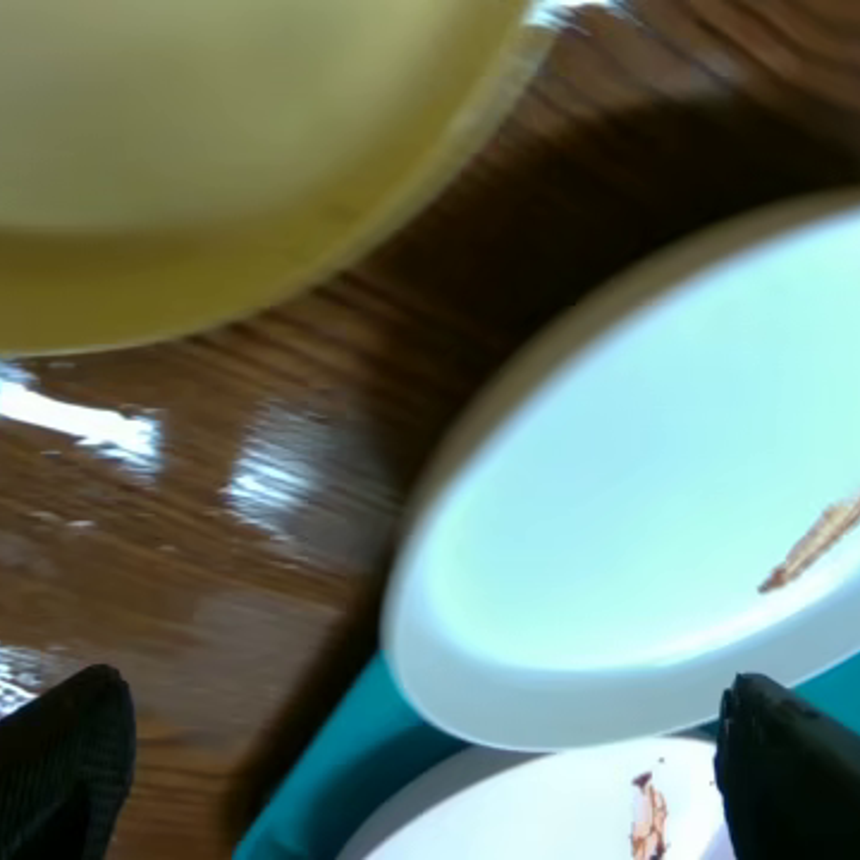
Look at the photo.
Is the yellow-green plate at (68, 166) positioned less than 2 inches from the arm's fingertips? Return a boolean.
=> false
